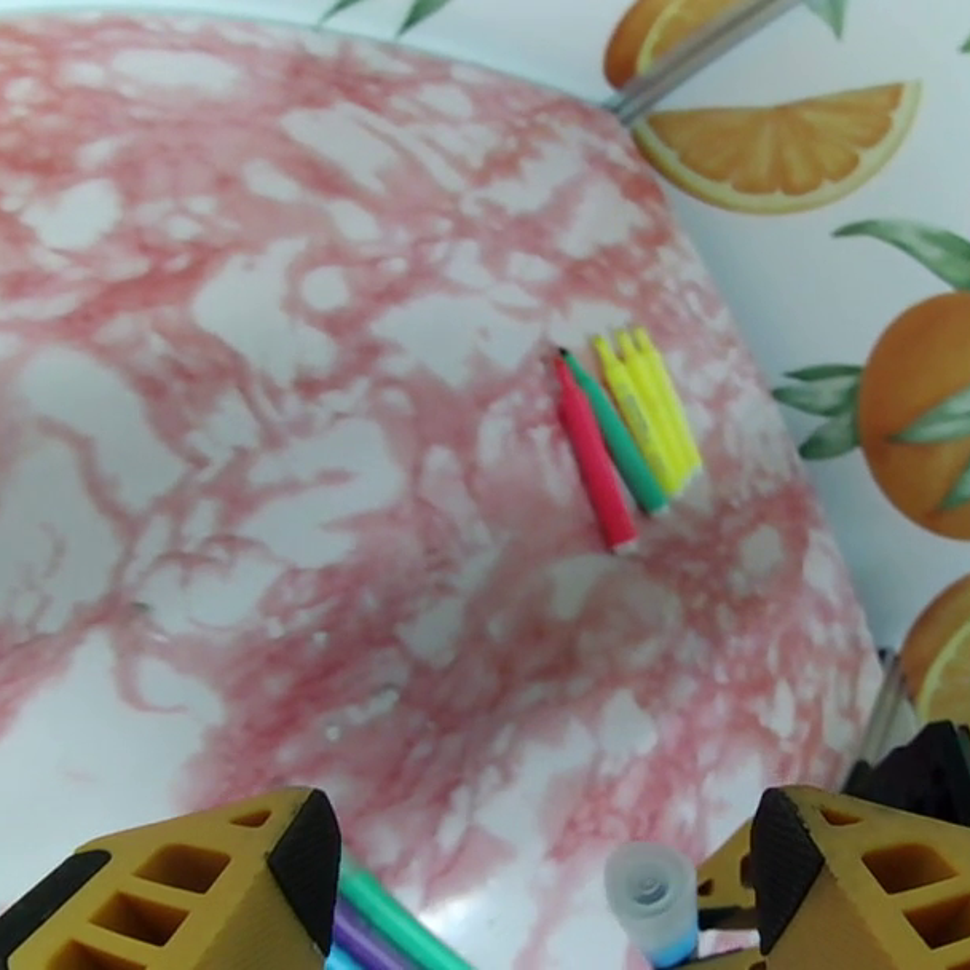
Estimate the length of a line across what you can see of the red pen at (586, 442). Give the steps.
Actual size ~ 12.3 cm
Opposite edges: (556, 358), (625, 550)
Apparent size = sqrt((625 - 556)**2 + (550 - 358)**2) = 204 px
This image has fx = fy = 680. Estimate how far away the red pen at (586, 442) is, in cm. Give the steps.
Depth = focal length * actual size / apparent size = 680 * 12.3 / 204 = 41.0 cm
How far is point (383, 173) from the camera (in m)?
0.370
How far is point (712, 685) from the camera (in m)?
0.422
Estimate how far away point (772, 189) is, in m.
0.664
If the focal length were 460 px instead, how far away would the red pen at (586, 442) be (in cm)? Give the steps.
Depth = focal length * actual size / apparent size = 460 * 12.3 / 204 = 27.7 cm
